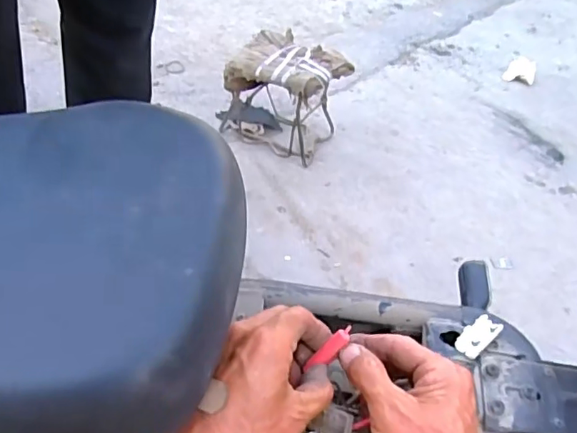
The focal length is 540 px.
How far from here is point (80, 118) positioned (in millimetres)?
359

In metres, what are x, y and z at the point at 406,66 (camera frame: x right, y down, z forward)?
(0.376, -0.476, 1.732)

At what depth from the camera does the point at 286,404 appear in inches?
13.58

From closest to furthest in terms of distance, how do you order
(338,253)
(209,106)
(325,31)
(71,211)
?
(71,211) < (338,253) < (209,106) < (325,31)

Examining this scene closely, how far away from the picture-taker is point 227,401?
1.071 ft

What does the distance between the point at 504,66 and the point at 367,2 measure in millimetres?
573

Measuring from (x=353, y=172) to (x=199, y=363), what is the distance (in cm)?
111.8

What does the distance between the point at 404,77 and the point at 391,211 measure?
1.958 feet

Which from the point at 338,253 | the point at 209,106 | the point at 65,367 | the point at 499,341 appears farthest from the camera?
the point at 209,106

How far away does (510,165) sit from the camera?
1.430 meters

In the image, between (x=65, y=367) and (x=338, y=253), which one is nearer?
(x=65, y=367)

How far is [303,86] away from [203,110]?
0.391m

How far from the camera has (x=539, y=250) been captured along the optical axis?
1260mm

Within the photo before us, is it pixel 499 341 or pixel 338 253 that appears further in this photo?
pixel 338 253

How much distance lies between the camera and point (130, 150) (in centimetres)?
33.9

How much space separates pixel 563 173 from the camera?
4.693ft

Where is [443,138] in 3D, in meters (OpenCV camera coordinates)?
(0.422, -0.211, 1.485)

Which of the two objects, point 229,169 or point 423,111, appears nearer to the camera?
point 229,169

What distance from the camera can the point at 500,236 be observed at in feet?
4.209

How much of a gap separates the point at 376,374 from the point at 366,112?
49.90 inches

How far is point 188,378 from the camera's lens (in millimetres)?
285

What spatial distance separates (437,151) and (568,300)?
498 millimetres

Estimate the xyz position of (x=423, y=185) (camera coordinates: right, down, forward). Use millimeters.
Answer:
(337, -77, 1358)
